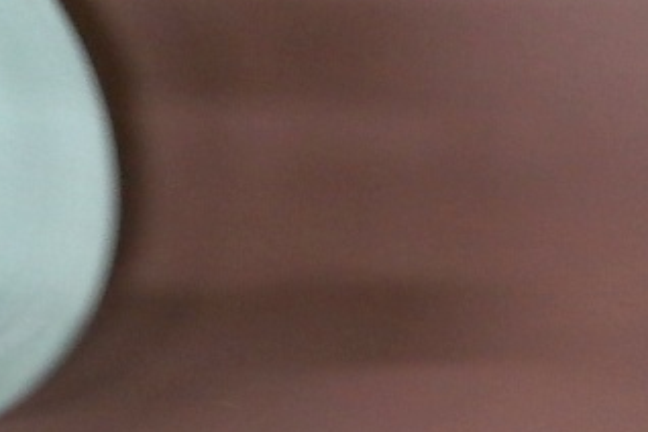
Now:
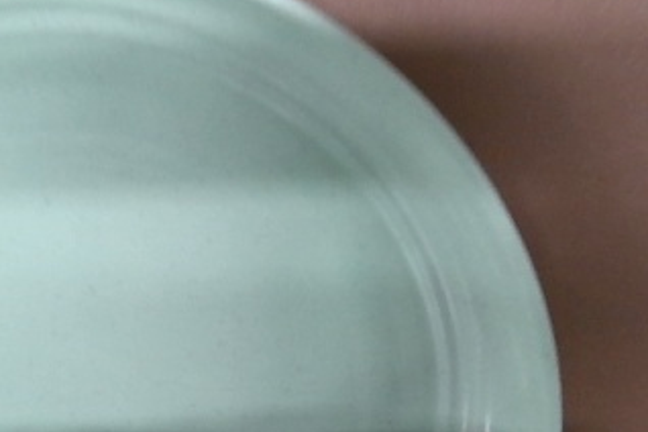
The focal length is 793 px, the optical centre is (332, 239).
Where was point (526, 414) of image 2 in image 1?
[92, 167]
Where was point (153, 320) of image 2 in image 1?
out of view
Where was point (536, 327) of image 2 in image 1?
[88, 100]
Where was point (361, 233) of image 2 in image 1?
out of view
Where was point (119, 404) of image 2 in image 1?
out of view
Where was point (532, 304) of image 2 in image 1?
[83, 83]
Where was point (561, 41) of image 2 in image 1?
out of view
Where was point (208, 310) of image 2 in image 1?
out of view
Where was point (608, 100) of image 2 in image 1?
out of view
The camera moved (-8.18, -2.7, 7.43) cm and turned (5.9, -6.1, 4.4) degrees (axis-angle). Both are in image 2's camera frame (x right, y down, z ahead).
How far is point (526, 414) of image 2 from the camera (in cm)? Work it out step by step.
In image 1: (92, 167)
Lens distortion: small
Corrected for the turn = (92, 167) rotated by (-5.9, 6.1, -4.4) degrees = (181, 265)
Parallax in x = 181 - 526 = -345 px
Pixels from centre = 181 - 332 = -151 px
Depth = (focal length × move right - pixels from centre × move ahead) / parallax = (793 × (-8.18) - (-151) × 7.43) / (-345) = (-6486.74 - (-1121.93)) / (-345) = -5364.81 / (-345) = 15.6 cm
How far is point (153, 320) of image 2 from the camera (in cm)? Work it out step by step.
In image 1: out of view, so can't triangulate
Depth by eye ≈ 17.0 cm
